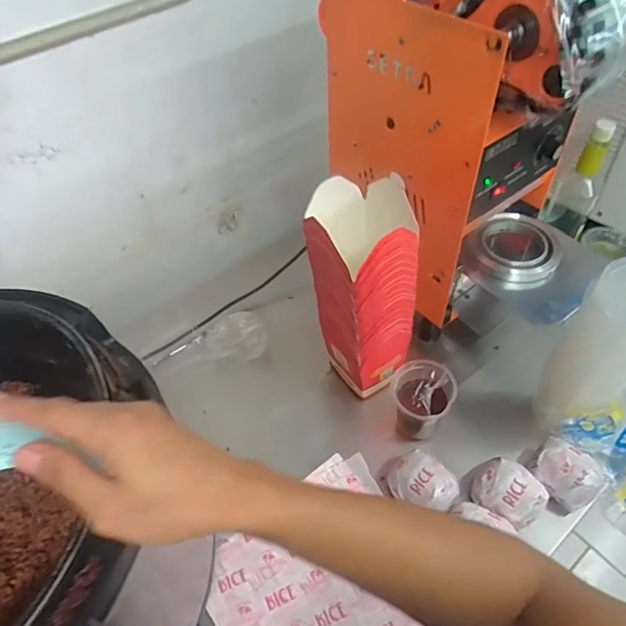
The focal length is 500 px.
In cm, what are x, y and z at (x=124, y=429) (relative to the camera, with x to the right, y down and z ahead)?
(-10.8, 6.7, 28.6)

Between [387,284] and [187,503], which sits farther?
[387,284]

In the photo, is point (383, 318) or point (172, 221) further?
point (172, 221)

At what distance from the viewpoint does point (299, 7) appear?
0.880 metres

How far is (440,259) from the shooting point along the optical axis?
0.705 m

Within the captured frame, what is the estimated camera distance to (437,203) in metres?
0.640

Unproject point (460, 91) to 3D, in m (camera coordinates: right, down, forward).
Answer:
(0.158, -0.237, 0.530)

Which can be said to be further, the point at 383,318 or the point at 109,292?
the point at 109,292

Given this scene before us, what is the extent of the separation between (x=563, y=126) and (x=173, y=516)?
656mm

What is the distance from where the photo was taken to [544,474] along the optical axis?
25.62 inches

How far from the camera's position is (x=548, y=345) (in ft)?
2.323

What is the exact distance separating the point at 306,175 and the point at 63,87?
50.1 cm

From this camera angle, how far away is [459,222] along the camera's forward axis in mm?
625

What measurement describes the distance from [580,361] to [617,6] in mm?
437

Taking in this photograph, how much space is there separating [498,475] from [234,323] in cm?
45.9

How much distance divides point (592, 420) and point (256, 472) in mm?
562

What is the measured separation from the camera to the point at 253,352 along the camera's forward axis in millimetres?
835

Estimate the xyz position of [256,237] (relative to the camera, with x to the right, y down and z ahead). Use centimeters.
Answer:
(-13.3, -17.7, 116.4)

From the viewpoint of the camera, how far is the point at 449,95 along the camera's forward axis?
1.786ft

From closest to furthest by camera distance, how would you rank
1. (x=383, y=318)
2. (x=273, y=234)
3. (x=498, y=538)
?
(x=498, y=538) < (x=383, y=318) < (x=273, y=234)

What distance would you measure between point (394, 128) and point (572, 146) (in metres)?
0.349

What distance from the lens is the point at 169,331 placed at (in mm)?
818

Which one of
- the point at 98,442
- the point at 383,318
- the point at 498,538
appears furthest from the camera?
the point at 383,318
